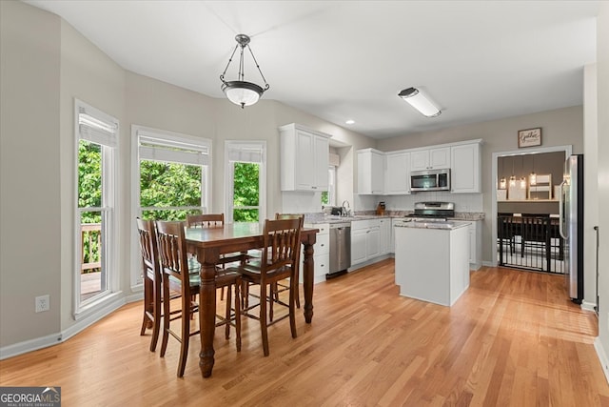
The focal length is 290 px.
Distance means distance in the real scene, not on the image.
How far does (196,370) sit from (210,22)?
2724mm

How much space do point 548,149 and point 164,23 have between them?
5.71 meters

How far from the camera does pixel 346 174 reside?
5.97m

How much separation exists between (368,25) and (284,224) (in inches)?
73.0

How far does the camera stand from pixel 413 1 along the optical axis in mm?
2162

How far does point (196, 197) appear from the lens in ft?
13.0

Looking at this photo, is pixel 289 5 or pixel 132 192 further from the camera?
pixel 132 192

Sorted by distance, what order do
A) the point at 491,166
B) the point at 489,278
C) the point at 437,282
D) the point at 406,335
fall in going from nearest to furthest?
the point at 406,335 < the point at 437,282 < the point at 489,278 < the point at 491,166

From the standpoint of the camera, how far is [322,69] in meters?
3.27

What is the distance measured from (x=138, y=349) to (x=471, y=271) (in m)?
4.92

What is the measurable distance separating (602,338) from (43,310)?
4.34m

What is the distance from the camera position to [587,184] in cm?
302

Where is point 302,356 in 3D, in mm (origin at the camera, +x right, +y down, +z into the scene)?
(-18, 1164, 2182)

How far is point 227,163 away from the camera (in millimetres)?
4121

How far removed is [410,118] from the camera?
514 cm

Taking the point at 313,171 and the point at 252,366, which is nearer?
the point at 252,366

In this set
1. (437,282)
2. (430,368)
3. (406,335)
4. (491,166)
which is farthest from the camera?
(491,166)

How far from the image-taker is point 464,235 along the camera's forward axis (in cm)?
382

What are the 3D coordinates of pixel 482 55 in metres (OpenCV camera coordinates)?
(1.84, -1.52, 2.95)

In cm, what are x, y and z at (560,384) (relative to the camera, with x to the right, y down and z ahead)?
(165, 116, 183)

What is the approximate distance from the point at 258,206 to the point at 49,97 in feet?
8.40

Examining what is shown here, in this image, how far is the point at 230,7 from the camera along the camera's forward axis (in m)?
2.23

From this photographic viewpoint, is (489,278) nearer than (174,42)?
No
